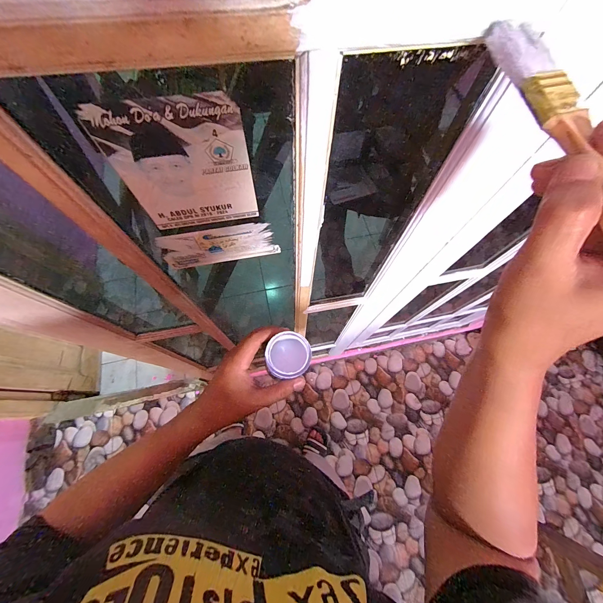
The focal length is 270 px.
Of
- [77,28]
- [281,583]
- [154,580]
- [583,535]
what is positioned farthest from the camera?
[583,535]

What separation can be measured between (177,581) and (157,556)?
0.025 m

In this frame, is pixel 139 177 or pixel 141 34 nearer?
pixel 141 34

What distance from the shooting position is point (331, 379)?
1.431 metres

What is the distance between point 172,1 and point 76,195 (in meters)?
0.160

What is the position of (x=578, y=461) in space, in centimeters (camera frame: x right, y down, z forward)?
(137.1, 79.1, 132.3)

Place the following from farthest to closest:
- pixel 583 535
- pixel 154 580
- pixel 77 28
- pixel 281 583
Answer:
pixel 583 535, pixel 281 583, pixel 154 580, pixel 77 28

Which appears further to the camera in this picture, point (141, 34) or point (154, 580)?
point (154, 580)

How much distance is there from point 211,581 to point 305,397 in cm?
121.7

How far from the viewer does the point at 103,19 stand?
130 mm

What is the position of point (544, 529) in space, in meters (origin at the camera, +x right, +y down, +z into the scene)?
(1.065, 0.996, 1.173)

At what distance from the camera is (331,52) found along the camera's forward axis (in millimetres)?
160

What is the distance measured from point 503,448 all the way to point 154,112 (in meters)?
0.371

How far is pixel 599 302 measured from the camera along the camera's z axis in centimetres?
13.8

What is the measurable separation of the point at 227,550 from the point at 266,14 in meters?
0.402

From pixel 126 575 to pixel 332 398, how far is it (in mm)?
1270

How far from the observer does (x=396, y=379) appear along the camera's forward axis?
1.456m

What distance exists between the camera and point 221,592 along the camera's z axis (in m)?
0.217

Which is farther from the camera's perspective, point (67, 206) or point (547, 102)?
point (67, 206)

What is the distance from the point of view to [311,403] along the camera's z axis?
139.4 centimetres

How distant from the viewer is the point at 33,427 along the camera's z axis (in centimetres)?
135.7

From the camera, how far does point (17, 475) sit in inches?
51.08

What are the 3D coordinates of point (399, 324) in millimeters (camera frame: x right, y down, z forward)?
(410, 97, 1125)
